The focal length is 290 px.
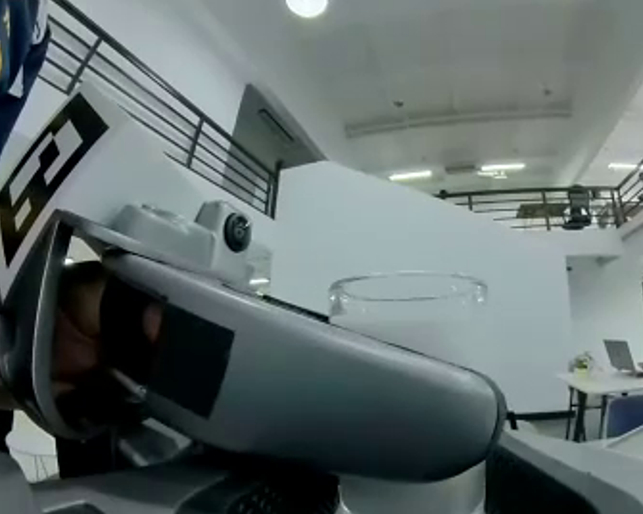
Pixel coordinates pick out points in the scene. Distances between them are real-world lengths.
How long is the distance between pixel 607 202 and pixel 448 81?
13.574 ft

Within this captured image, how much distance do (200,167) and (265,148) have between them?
3.311 m

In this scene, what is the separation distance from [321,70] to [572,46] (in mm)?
4940

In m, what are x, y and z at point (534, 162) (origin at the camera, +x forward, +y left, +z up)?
(6.717, -5.911, 2.968)

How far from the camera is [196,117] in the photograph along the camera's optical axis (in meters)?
3.574

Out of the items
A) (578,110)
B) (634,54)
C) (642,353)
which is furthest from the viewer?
(578,110)

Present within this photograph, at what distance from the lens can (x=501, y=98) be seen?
5282 mm

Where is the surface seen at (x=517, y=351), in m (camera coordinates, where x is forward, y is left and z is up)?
(2.660, -2.179, -1.079)

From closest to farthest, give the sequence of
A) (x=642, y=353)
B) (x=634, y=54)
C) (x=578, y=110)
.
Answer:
(x=634, y=54) < (x=642, y=353) < (x=578, y=110)

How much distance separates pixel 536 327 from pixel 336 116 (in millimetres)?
6195

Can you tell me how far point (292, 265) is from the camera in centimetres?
419.6

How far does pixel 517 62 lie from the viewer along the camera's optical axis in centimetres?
433.2

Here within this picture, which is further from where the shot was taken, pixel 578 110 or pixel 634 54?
pixel 578 110

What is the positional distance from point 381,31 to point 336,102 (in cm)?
203.0

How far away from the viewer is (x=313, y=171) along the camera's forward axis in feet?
14.334

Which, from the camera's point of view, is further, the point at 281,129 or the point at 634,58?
the point at 281,129

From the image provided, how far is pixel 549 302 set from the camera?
260.3 centimetres

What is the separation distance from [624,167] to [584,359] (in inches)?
322.13

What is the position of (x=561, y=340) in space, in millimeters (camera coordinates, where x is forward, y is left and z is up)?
(2460, -2689, -937)

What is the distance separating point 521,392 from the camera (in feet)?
8.389

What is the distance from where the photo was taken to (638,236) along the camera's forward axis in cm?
287.2

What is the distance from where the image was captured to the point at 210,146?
384.3 cm

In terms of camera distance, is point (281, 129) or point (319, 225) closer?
point (319, 225)
